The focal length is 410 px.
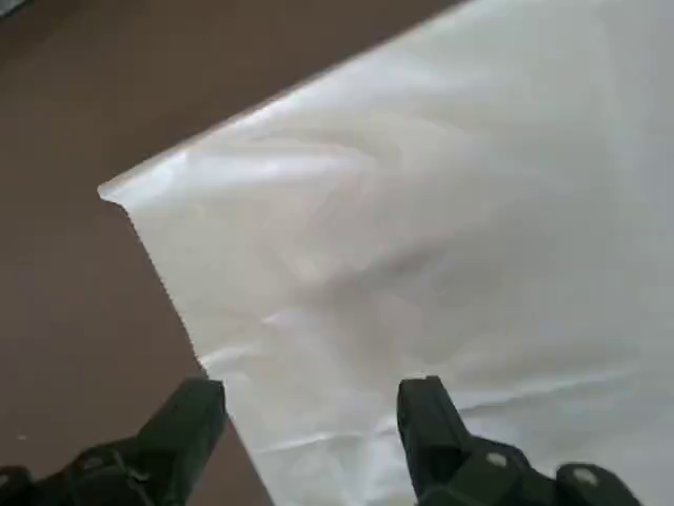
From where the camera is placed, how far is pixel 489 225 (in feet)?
1.180

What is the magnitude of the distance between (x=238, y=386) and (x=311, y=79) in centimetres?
32.1

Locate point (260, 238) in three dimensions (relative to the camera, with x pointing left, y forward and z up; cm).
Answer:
(7.8, 39.9, 1.8)

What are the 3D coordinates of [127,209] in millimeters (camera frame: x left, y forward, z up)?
(219, 418, 50)

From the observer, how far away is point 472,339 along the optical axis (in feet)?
1.274

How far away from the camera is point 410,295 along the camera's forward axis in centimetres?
38.7

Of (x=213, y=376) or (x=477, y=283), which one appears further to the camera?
(x=213, y=376)

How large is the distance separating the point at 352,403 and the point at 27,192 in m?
0.414

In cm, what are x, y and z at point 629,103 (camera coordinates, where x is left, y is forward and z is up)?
(-22.9, 31.9, 12.1)

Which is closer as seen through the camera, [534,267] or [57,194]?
[534,267]

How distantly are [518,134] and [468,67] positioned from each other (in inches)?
2.71

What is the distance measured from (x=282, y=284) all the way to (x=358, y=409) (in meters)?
0.154

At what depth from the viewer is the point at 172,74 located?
38.0 centimetres

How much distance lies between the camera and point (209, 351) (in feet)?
1.441

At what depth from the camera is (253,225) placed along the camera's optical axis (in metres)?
0.398

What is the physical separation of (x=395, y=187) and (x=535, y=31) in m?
0.162

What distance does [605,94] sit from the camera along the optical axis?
1.051 ft

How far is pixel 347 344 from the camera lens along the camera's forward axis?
1.345 feet

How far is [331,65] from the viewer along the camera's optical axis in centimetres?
35.3

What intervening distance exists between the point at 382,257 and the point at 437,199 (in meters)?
0.072

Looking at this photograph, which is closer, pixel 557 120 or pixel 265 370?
pixel 557 120
